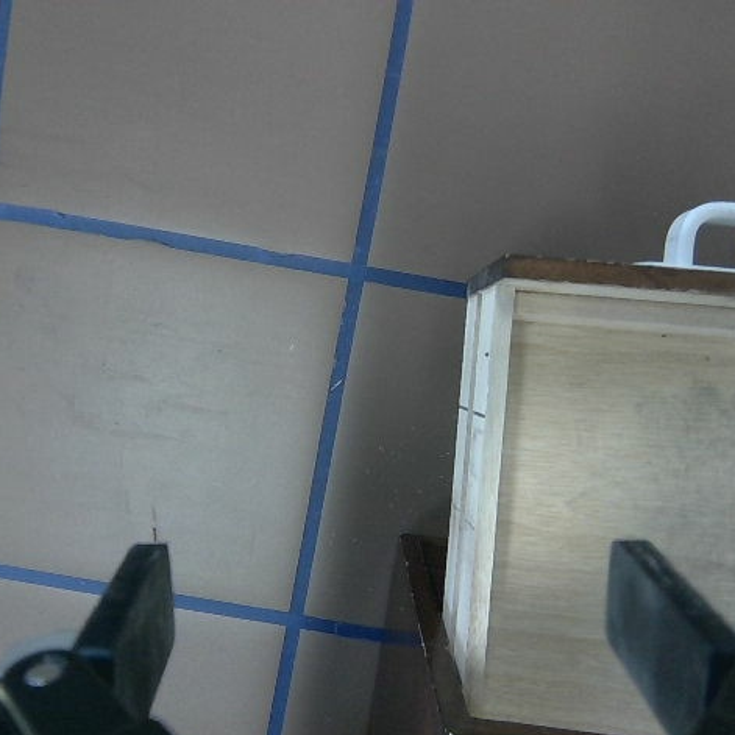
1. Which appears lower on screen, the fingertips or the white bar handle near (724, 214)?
the fingertips
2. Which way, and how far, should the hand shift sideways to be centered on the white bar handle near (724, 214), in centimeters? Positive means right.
17.4
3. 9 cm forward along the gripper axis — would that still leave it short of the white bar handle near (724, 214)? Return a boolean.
true
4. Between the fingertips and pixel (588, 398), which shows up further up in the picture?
pixel (588, 398)
